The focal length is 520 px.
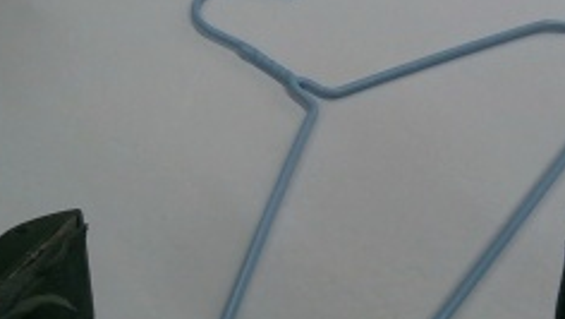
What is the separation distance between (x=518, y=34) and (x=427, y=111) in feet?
0.249

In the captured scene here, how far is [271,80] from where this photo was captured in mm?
257

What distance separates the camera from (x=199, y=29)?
27.6cm

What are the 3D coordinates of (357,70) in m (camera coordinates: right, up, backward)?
(0.037, 0.043, -0.262)

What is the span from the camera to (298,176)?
22.5 cm

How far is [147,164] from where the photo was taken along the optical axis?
8.94 inches

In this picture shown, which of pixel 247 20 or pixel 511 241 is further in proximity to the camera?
pixel 247 20

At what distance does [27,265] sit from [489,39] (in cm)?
25.8

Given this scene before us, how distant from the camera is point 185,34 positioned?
0.275 m

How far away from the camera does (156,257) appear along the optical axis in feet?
0.661

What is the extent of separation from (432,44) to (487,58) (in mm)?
28

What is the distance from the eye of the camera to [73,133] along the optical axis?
0.237 metres

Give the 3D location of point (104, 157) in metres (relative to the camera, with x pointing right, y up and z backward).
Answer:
(-0.078, 0.001, -0.229)

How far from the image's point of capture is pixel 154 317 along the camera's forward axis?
7.38 inches

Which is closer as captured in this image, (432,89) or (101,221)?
(101,221)

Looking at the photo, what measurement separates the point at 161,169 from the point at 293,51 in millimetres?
92

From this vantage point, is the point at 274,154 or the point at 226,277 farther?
the point at 274,154

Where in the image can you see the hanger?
(396, 212)
